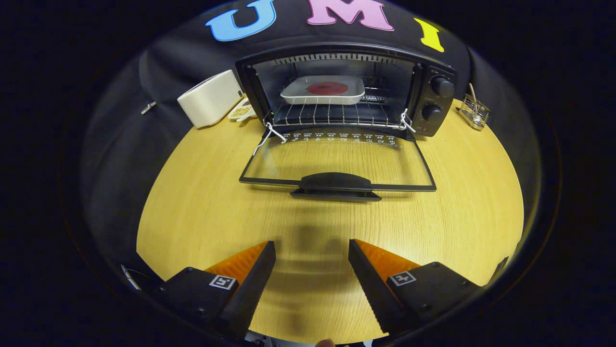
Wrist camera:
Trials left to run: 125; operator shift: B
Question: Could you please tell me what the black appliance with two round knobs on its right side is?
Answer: It is a toaster oven.

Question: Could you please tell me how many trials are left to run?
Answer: There are 125 trials left to run.

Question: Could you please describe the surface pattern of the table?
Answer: The table has a light wood-grain pattern.

Question: The point at (369, 235) or the cream boxy appliance at (210, 99), farther from camera? Answer in a sentence.
Answer: That would be the cream boxy appliance at (210, 99).

Question: Guess how far the point at (207, 91) is from the lens. Tell me briefly.
Answer: Approximately 305mm.

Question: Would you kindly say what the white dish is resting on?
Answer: A wire rack

